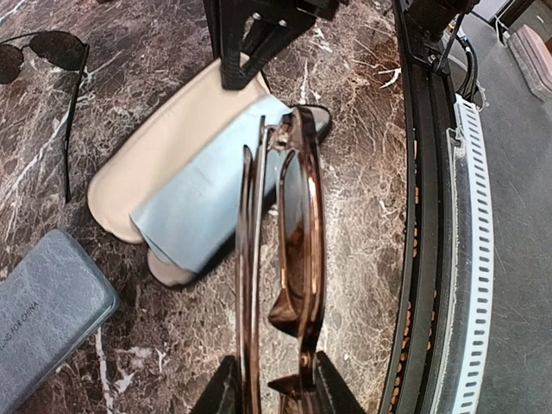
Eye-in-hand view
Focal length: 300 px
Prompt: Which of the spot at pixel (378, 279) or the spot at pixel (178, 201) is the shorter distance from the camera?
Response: spot at pixel (178, 201)

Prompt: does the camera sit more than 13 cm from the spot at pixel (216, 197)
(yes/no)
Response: Yes.

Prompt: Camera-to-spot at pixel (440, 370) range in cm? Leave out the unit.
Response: 21.2

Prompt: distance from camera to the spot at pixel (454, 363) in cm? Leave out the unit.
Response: 21.3

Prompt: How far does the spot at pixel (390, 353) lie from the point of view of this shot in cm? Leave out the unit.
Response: 21.2

